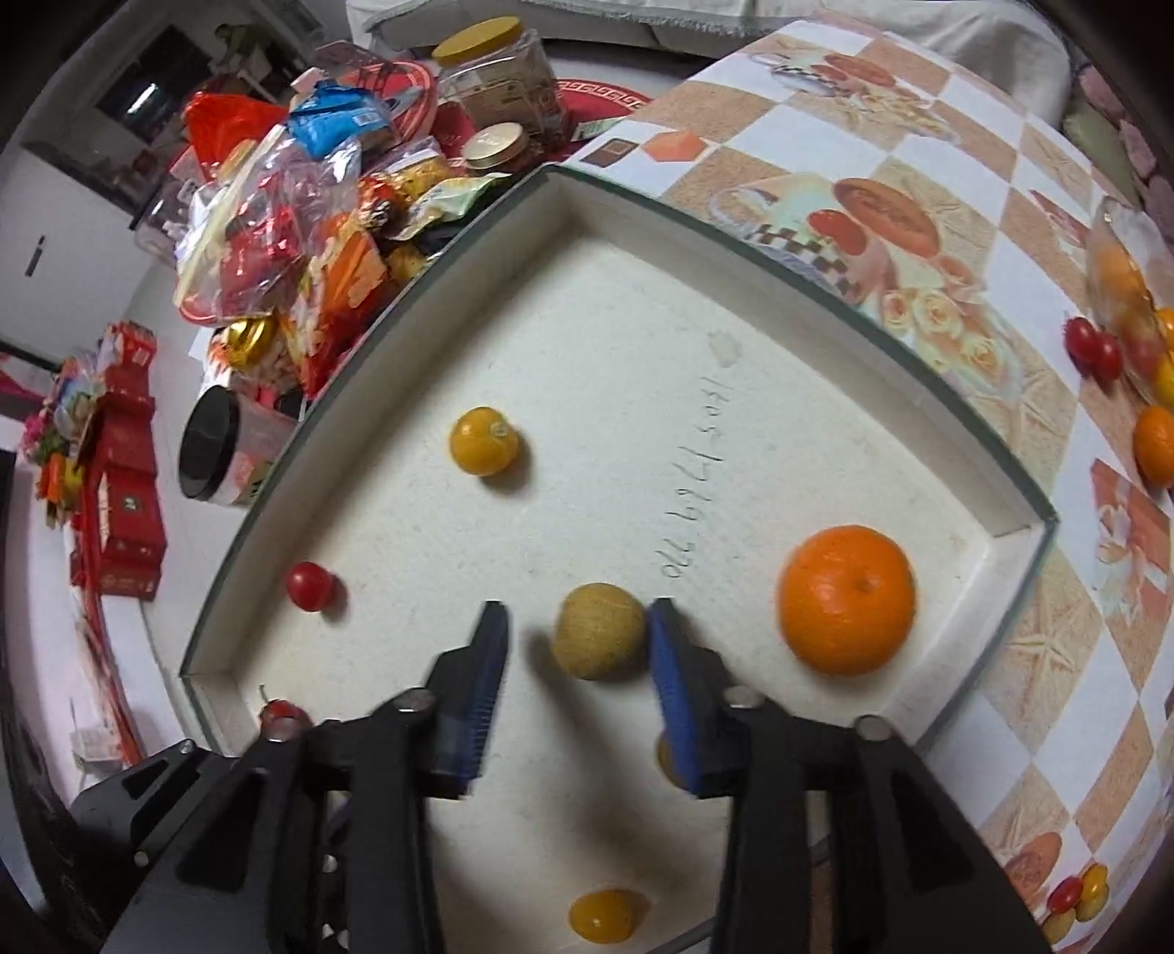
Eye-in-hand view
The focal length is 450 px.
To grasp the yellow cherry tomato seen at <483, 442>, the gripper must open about 2 centimeters.
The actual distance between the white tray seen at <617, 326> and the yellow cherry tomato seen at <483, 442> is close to 6 centimeters.
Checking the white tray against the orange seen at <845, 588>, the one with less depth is the orange.
